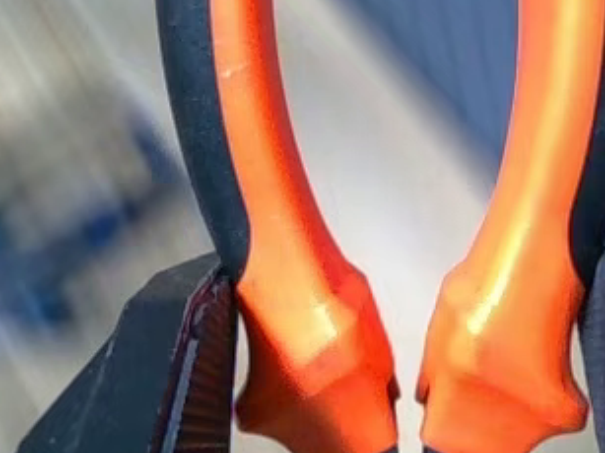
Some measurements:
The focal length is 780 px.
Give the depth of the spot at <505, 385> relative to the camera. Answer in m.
Estimated at 0.086 m.
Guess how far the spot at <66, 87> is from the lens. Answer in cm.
31.2 cm.
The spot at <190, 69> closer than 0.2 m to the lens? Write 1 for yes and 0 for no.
1
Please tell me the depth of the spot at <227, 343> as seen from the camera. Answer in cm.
Its depth is about 9.0 cm.
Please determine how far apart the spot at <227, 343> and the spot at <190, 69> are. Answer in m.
They're about 0.031 m apart.
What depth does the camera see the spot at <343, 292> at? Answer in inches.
3.5 in.
